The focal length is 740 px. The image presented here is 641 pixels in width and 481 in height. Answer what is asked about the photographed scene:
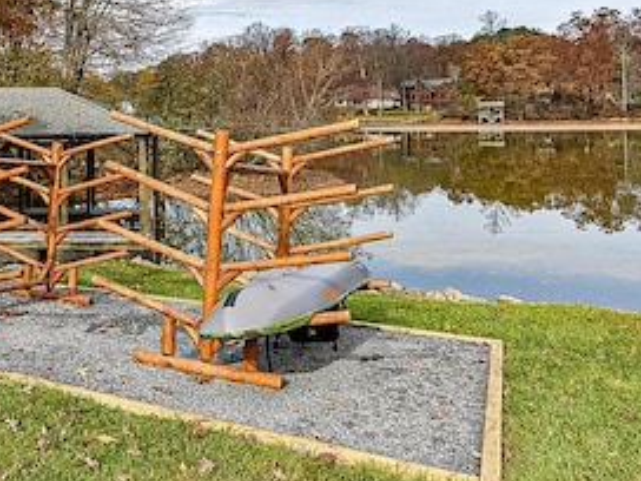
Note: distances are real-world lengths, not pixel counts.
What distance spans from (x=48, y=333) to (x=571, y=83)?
6055 cm

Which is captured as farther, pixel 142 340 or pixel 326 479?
pixel 142 340

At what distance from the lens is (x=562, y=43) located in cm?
6144

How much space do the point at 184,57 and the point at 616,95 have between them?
49.4m

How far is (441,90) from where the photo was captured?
6635 cm

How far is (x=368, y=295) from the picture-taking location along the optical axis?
9259mm

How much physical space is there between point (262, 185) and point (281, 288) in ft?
62.7

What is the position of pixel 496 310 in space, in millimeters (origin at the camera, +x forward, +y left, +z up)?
(8669, -1764, -668)

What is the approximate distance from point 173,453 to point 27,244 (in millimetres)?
8534

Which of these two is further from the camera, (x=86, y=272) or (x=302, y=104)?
(x=302, y=104)

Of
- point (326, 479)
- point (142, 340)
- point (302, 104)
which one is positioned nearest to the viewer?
point (326, 479)

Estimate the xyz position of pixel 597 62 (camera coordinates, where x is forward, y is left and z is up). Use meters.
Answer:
(60.12, -20.29, 13.80)

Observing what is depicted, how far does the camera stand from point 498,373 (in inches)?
223

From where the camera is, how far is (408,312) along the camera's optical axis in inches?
314

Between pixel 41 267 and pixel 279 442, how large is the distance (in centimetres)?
367

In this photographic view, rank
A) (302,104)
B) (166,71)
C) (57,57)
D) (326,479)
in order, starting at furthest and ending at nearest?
(302,104), (166,71), (57,57), (326,479)

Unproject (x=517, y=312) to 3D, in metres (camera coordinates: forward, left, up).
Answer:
(8.58, -1.95, -0.68)

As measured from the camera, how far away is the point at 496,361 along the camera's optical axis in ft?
19.5

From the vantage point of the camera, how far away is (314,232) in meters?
16.5

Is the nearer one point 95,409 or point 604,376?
point 95,409

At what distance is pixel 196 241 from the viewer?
1622cm

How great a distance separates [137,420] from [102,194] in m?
15.1

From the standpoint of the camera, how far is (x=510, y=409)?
5.06m
